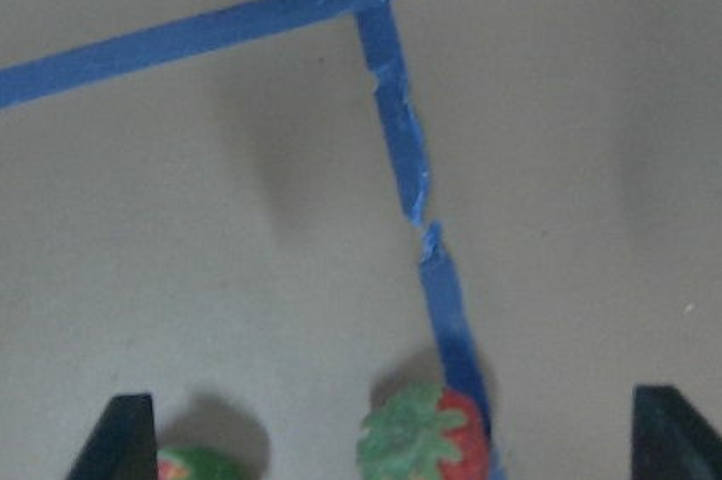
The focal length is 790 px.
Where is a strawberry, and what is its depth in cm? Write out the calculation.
Location: (421, 450)
Edge pixels: (357, 454), (487, 454)
Size in pixels = 487 − 357 = 130 px
Real size ≈ 3.1 cm
Distance from the camera = focal length × real size ÷ size in pixels = 790 × 3.1 ÷ 130 = 18.8 cm
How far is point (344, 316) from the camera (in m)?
0.209
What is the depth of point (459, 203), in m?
0.206
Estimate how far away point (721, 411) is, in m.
0.207
